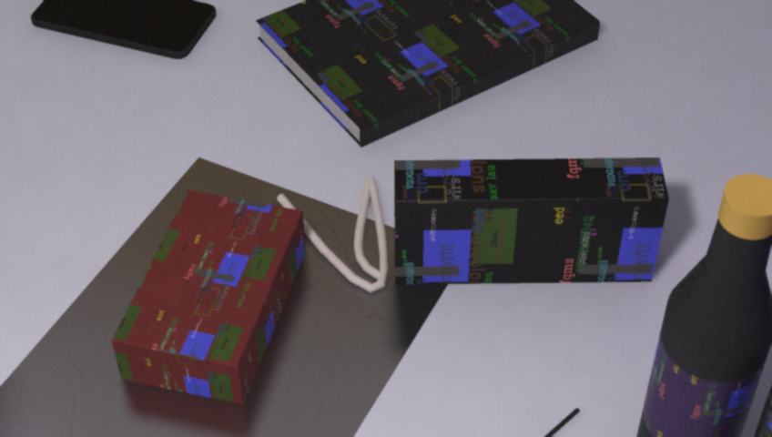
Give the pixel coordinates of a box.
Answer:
(211, 297)

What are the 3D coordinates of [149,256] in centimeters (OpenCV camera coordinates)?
(-16.9, 2.7, 94.5)

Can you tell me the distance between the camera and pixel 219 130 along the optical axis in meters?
1.036

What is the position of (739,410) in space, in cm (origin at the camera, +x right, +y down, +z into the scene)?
(20.1, 10.9, 74.9)

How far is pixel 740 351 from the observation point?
70.5 centimetres

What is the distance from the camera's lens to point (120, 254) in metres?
0.946

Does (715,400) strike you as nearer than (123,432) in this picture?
Yes

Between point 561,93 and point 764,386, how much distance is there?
31.1 cm

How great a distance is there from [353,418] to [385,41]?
361 millimetres

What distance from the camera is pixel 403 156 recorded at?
101.5cm

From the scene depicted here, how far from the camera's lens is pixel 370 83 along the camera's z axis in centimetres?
104.5

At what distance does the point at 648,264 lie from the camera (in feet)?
2.986

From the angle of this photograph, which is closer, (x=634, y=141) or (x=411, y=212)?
(x=411, y=212)

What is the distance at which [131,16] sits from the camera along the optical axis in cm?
112.4

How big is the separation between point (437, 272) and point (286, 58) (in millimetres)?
267

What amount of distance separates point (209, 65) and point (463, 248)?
1.035ft

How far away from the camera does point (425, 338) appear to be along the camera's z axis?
89.2cm
